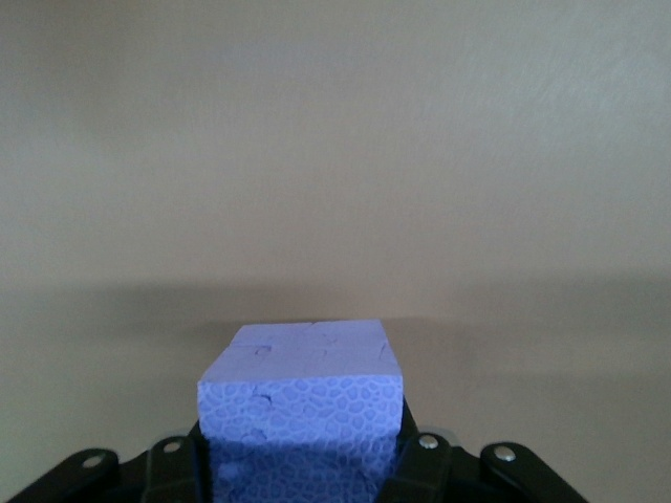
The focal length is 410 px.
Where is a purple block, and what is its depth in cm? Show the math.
Position in the image: (301, 398)
Opposite edges: (199, 411), (401, 411)
Size in the image = 401 - 199 = 202 px
Real size ~ 5.8 cm
Distance = focal length * real size / size in the image = 410 * 5.8 / 202 = 11.8 cm
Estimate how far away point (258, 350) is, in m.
0.141
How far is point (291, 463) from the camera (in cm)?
11.8
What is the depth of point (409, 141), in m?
0.197
